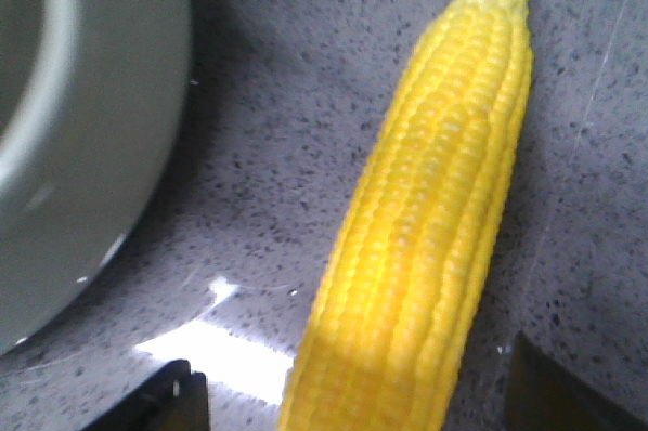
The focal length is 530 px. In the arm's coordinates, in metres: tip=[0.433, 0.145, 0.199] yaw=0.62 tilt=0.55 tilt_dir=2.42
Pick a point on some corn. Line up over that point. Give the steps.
Corn: at (372, 383)
Spot straight below the gripper: (374, 380)
Gap right in the picture ≈ -0.001 m
Gap up in the picture ≈ -0.001 m
Picture right, in the arm's axes = (cos(yaw), sin(yaw)) = (cos(0.62), sin(0.62)) = (0.814, 0.581)
Picture up, in the arm's axes = (-sin(yaw), cos(yaw)) = (-0.581, 0.814)
Move = gap right * picture right + gap up * picture up = -0.001 * (0.814, 0.581) + (-0.001) * (-0.581, 0.814) = (0.000, -0.001) m
Goal = tip + move = (0.433, 0.145) + (0.000, -0.001) = (0.433, 0.144) m
Length of the move = sqrt(0.000^2 + (-0.001)^2) = 0.001 m
Lined up to begin with (within 0.02 m)? 0.001 < 0.02, so yes
